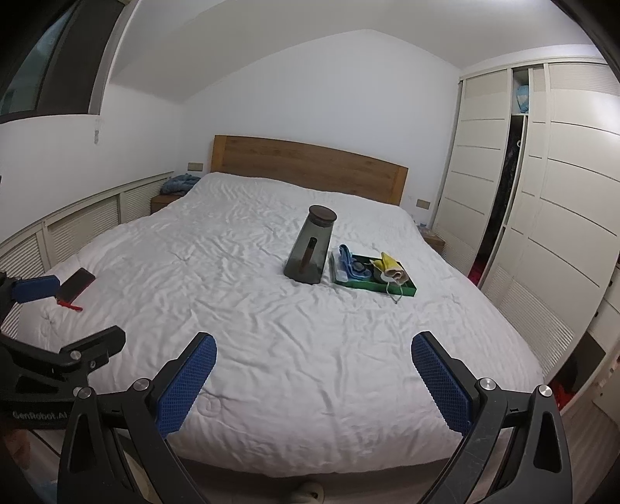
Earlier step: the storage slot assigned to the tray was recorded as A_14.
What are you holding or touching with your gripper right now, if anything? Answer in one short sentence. Nothing is held between the gripper's open jaws.
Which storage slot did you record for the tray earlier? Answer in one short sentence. The storage slot recorded for the tray was A_14.
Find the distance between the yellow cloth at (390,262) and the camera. 916mm
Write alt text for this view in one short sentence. Open gripper jaws face a bed with white bedding, on which a dark jug and a green tray of items sit.
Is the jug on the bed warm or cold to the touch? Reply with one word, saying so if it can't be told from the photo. Unknown
